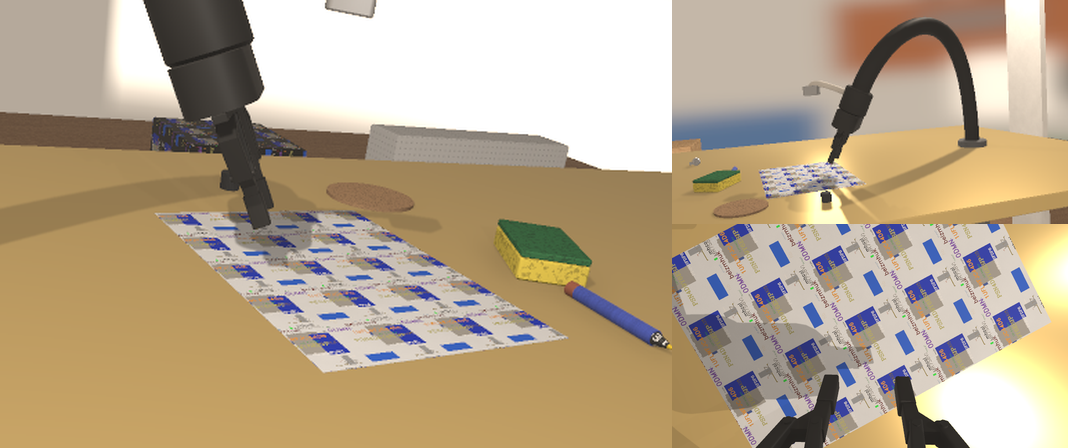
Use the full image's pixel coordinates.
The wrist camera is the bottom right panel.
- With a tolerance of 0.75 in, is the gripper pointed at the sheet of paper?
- No.
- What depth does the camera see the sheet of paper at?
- About 7.6 in.
